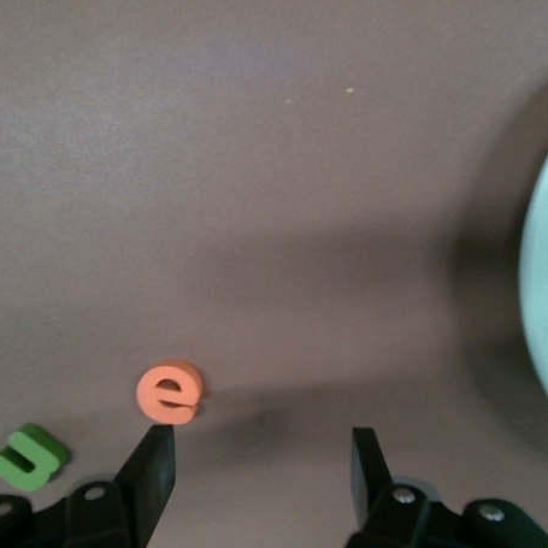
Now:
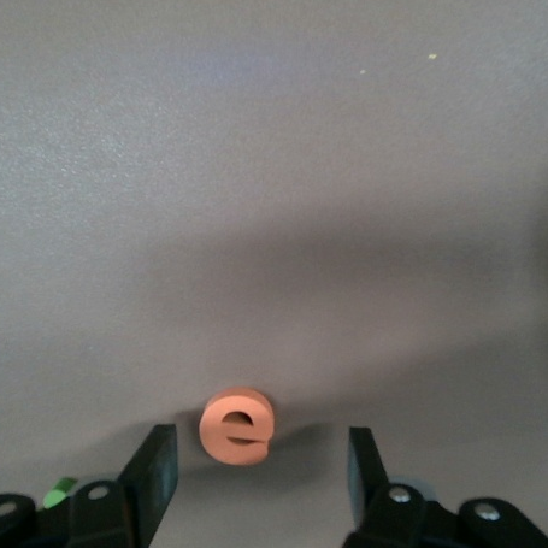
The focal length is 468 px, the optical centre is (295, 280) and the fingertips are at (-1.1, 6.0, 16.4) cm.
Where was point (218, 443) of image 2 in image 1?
[151, 404]
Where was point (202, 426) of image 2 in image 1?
[139, 389]
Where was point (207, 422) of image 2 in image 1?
[144, 385]
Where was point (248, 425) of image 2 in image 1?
[178, 392]
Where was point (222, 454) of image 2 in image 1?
[154, 414]
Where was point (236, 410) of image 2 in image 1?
[168, 378]
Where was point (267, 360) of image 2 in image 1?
[199, 339]
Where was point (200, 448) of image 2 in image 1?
[136, 406]
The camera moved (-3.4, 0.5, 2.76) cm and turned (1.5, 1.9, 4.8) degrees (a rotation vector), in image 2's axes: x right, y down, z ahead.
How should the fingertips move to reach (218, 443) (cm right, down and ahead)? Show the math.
In image 1: (151, 404)
Lens distortion: small
With the camera's turn undone = (151, 404) rotated by (-1.5, -1.9, -4.8) degrees = (144, 431)
Shift in x = 144 - 218 = -74 px
Pixels from centre = 144 - 295 = -151 px
Depth = (focal length * move right - pixels from centre * move ahead) / shift = (468 * (-3.4) - (-151) * 2.76) / (-74) = (-1591.2 - (-416.76)) / (-74) = -1174.44 / (-74) = 15.9 cm
Right of the camera = (x - centre x) * depth / focal length = (218 - 295) * 15.9 / 468 = -2.6 cm
Down from the camera = (y - centre y) * depth / focal length = (443 - 280) * 15.9 / 468 = 5.5 cm
Offset = (right, down, depth) - fingertips = (-2.6, 5.5, 15.9) - (-1.1, 6.0, 16.4) = (-1.5, -0.5, -0.5) cm
Would closing now pinch that exact spot? yes
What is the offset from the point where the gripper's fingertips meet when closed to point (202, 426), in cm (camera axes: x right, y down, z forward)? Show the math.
In image 1: (139, 389)
Lens distortion: small
With the camera's turn undone = (139, 389) rotated by (-1.5, -1.9, -4.8) degrees = (131, 417)
Shift in x = 131 - 202 = -71 px
Pixels from centre = 131 - 295 = -164 px
Depth = (focal length * move right - pixels from centre * move ahead) / shift = (468 * (-3.4) - (-164) * 2.76) / (-71) = (-1591.2 - (-452.64)) / (-71) = -1138.56 / (-71) = 16.0 cm
Right of the camera = (x - centre x) * depth / focal length = (202 - 295) * 16.0 / 468 = -3.2 cm
Down from the camera = (y - centre y) * depth / focal length = (426 - 280) * 16.0 / 468 = 5.0 cm
Offset = (right, down, depth) - fingertips = (-3.2, 5.0, 16.0) - (-1.1, 6.0, 16.4) = (-2.1, -1.0, -0.4) cm
Would closing now pinch that exact spot? maybe
